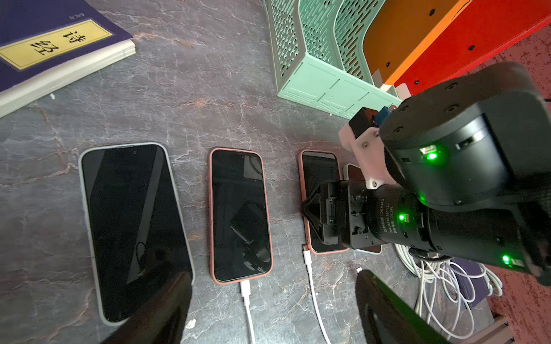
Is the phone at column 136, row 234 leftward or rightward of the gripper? Left
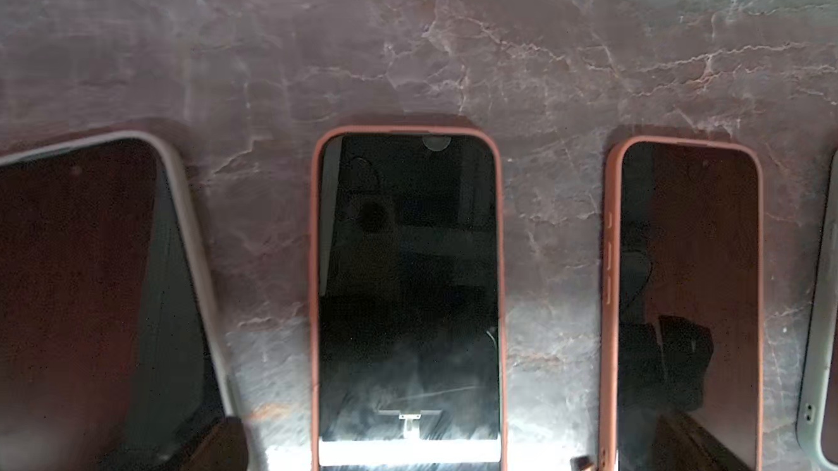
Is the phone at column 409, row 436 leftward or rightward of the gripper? Left
